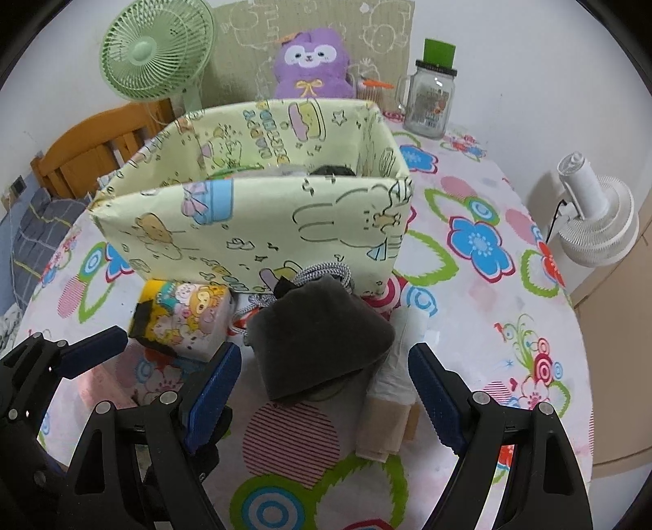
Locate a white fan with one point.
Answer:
[595,216]

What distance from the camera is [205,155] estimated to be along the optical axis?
228mm

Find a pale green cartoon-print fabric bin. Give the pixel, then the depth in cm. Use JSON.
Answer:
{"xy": [261, 228], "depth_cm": 12.1}

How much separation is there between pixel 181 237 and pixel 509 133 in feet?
2.27

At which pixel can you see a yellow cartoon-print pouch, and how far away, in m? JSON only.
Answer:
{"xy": [183, 322], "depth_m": 0.144}

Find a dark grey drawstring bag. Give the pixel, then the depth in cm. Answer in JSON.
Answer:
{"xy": [318, 343], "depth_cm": 11.7}

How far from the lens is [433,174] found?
0.943ft

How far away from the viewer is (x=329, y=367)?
0.12 meters

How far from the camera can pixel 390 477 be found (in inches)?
4.35

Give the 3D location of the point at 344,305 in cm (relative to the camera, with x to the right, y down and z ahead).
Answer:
(1.0, 1.3, 12.1)

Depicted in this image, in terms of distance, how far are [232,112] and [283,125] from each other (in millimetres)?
53

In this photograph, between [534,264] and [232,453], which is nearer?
[232,453]

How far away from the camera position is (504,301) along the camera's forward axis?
0.585 feet

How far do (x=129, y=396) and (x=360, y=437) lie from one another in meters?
0.17

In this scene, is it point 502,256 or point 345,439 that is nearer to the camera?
point 345,439

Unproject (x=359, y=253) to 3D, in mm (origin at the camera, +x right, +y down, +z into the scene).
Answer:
(19, -14, 138)

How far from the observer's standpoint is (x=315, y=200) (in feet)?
0.35

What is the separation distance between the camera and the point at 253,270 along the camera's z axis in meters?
0.15

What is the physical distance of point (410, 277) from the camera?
0.631 feet

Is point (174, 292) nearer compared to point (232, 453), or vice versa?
point (232, 453)

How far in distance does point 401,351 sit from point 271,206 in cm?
10.9

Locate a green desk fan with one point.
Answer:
[159, 49]

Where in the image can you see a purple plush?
(314, 61)
